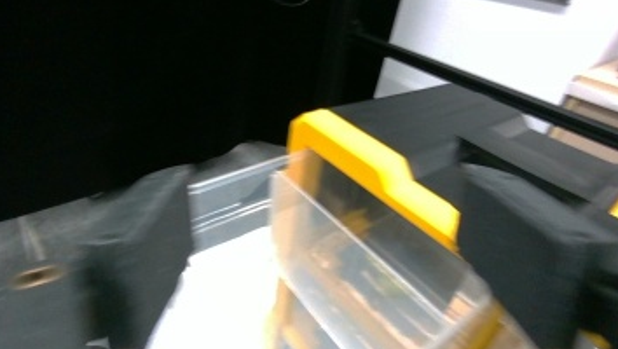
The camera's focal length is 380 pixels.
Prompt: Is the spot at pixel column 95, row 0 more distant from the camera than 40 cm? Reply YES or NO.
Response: YES

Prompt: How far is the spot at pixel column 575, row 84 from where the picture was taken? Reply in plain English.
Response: Somewhere near 109.5 cm.

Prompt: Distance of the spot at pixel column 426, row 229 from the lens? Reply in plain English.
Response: 16.5 cm from the camera.

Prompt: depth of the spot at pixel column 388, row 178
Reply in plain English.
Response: Its depth is about 17.6 cm.

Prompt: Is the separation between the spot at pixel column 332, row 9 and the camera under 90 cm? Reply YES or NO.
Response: NO

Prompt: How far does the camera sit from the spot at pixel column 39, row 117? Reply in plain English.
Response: Roughly 106.0 cm.

